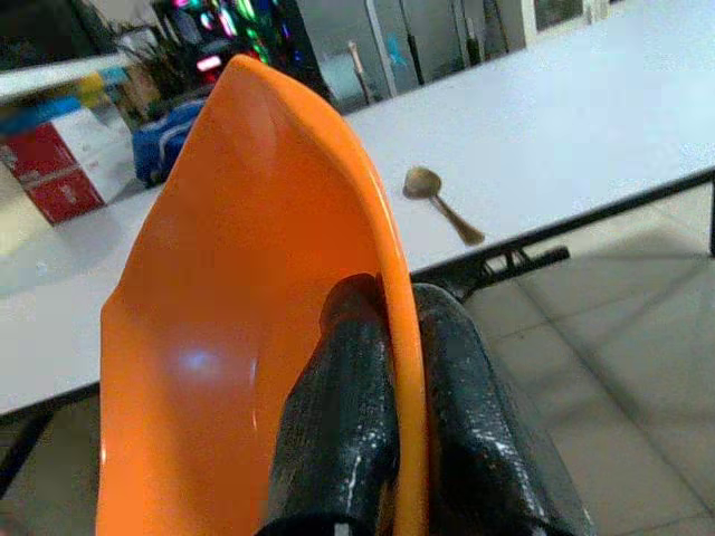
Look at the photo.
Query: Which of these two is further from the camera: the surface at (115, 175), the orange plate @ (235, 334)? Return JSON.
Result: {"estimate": "surface at (115, 175)"}
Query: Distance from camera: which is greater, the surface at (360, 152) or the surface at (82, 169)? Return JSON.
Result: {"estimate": "surface at (82, 169)"}
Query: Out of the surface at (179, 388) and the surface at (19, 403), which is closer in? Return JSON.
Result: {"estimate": "surface at (179, 388)"}
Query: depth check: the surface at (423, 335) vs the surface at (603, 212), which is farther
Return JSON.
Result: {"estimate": "surface at (603, 212)"}
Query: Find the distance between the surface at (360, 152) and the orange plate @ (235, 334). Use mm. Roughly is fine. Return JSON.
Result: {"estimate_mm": 133}
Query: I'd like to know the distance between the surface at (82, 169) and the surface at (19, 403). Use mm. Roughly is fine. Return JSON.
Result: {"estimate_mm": 787}
